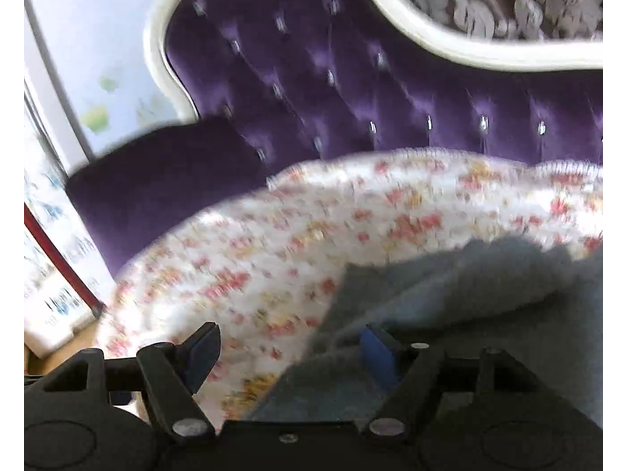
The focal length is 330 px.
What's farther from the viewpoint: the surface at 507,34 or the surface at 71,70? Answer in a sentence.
That would be the surface at 71,70.
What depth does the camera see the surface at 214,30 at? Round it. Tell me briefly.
Maybe 51 cm.
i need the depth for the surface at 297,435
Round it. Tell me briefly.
Somewhere near 5 cm.
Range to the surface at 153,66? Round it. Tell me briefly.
Looks like 54 cm.
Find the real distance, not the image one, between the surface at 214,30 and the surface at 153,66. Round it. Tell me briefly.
roughly 14 cm
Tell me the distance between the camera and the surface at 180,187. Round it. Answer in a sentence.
I'd say 53 cm.
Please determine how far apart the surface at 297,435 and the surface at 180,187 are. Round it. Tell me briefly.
Somewhere around 54 cm.
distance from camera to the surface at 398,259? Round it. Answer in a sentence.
It's 30 cm away.
